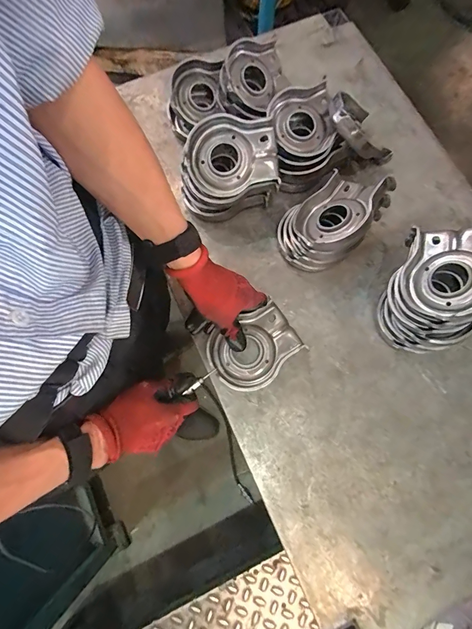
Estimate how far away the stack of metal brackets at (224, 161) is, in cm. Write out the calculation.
Endpoints: (223, 113), (223, 221)
Actual span ≈ 15.9 cm
Apparent span = 221 - 113 = 108 px
Focal length ≈ 340 px
Distance from the camera = focal length × actual span / apparent span = 340 × 15.9 / 108 = 50.1 cm
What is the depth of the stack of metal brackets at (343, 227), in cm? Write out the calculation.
Endpoints: (287, 264), (391, 176)
Actual span ≈ 19.4 cm
Apparent span = √((391 - 287)² + (264 - 176)²) = 136 px
Distance from the camera = focal length × actual span / apparent span = 340 × 19.4 / 136 = 48.5 cm
